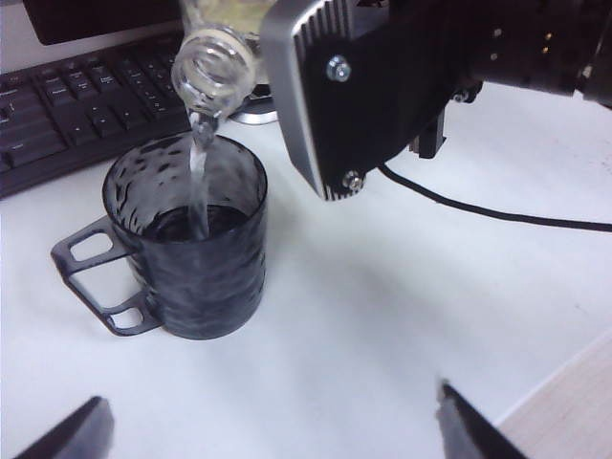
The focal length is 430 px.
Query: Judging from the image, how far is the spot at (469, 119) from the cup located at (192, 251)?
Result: ~0.337 meters.
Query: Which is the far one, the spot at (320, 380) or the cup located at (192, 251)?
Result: The spot at (320, 380).
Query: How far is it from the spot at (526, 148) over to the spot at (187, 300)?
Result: ~0.340 meters.
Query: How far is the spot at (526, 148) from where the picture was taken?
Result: ~0.407 meters.
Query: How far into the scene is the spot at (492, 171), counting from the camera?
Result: ~0.382 meters.
